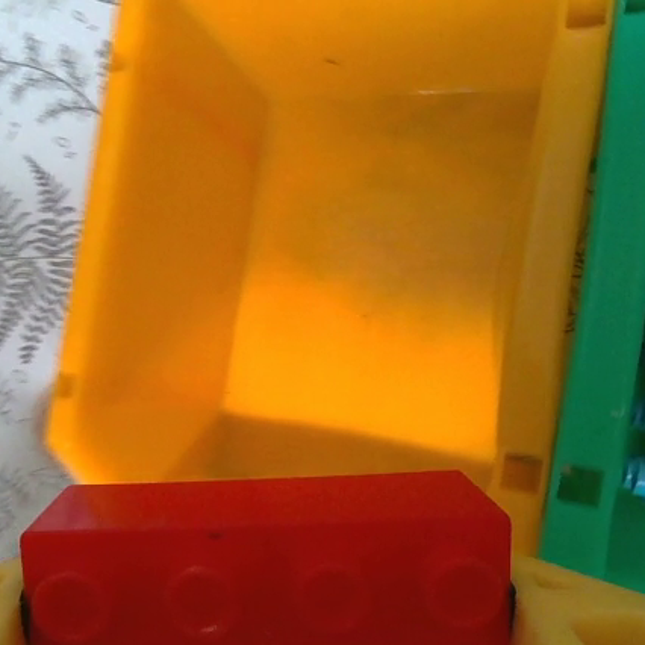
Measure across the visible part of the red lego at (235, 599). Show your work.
Real span ≈ 5.9 cm
Edge pixels: (26, 599), (509, 599)
Span in the image = 509 − 26 = 483 px
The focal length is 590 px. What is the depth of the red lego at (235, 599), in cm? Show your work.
Distance from the camera = focal length × real span ÷ span in the image = 590 × 5.9 ÷ 483 = 7.2 cm
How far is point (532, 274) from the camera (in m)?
0.11
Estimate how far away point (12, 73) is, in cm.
29.0
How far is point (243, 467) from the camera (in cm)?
22.0
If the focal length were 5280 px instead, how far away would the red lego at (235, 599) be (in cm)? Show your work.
Distance from the camera = focal length × real span ÷ span in the image = 5280 × 5.9 ÷ 483 = 64.5 cm
